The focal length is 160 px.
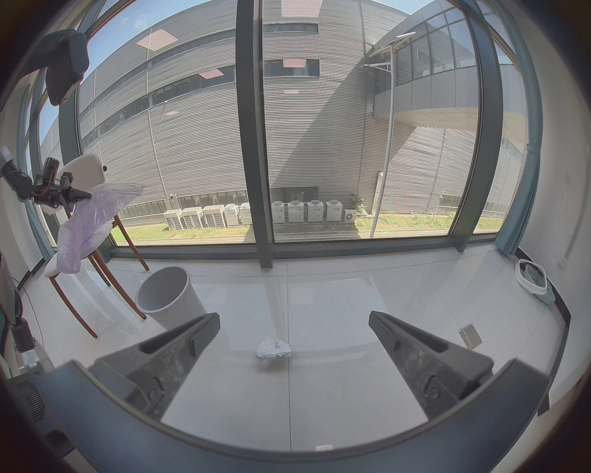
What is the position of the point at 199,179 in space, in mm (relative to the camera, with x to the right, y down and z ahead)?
(-511, -306, 745)

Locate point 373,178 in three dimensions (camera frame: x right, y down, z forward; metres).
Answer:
(0.412, -0.308, 0.764)

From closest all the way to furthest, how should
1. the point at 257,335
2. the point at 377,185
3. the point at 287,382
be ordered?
the point at 287,382, the point at 257,335, the point at 377,185

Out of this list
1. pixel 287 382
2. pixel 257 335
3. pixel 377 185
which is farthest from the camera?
pixel 377 185

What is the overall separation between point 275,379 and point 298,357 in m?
0.11

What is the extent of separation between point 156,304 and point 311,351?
61.6cm

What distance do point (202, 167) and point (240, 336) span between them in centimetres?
80.2

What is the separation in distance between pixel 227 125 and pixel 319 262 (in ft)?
2.76

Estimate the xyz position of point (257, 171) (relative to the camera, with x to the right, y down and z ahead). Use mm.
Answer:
(-144, -250, 575)

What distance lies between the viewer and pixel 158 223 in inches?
34.14

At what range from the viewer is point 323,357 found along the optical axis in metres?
0.47

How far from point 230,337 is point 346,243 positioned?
785 mm

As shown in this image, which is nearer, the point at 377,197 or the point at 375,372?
the point at 375,372

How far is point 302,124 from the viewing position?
62.3 cm

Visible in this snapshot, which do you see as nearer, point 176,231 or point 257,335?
point 257,335

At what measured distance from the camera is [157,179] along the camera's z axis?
28.38 inches

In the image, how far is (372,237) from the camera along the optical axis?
0.95m

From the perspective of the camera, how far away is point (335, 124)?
0.62 m

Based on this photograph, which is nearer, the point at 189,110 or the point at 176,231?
the point at 189,110

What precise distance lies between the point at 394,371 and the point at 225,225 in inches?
41.01

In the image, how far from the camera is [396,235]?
37.45 inches

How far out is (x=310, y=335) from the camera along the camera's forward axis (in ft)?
1.77

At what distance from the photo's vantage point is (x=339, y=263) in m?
0.87
